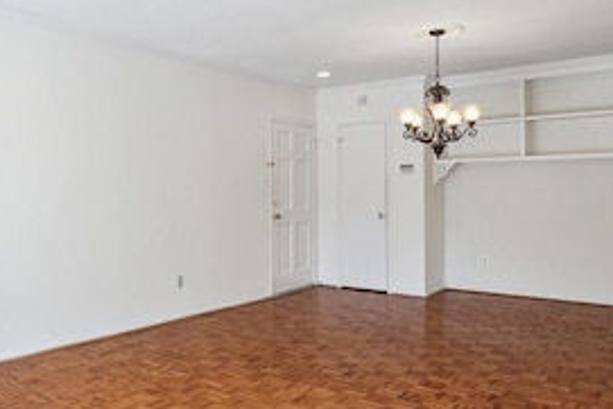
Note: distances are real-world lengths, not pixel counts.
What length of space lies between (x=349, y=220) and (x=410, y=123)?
2.09 meters

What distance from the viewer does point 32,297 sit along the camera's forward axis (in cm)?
393

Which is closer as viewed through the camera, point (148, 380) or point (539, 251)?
point (148, 380)

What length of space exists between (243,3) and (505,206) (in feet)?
13.8

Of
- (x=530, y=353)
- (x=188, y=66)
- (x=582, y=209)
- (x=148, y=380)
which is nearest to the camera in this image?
(x=148, y=380)

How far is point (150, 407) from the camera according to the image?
10.2 ft

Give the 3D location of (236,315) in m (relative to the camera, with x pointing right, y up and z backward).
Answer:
(-0.73, -1.08, -5.57)

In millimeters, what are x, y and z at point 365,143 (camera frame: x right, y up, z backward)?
(609, 721, -6954)

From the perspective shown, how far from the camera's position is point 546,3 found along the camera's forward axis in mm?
4174

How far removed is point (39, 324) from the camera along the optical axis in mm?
3970

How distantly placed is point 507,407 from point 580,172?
12.4 ft

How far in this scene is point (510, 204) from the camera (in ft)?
22.4

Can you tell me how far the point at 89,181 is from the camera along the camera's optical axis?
14.3 feet

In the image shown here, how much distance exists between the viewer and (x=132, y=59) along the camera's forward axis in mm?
4747

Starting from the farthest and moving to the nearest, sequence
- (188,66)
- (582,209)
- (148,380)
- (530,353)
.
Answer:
(582,209) > (188,66) > (530,353) > (148,380)

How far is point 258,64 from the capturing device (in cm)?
563

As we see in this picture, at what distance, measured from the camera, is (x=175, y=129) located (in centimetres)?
520

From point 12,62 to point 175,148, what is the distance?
5.70ft

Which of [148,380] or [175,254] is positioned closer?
[148,380]

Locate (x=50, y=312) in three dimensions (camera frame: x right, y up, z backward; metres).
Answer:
(-1.95, -0.82, -4.06)

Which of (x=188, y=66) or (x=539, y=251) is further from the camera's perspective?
(x=539, y=251)

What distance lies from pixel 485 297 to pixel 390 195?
148 centimetres

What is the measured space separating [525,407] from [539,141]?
384 cm
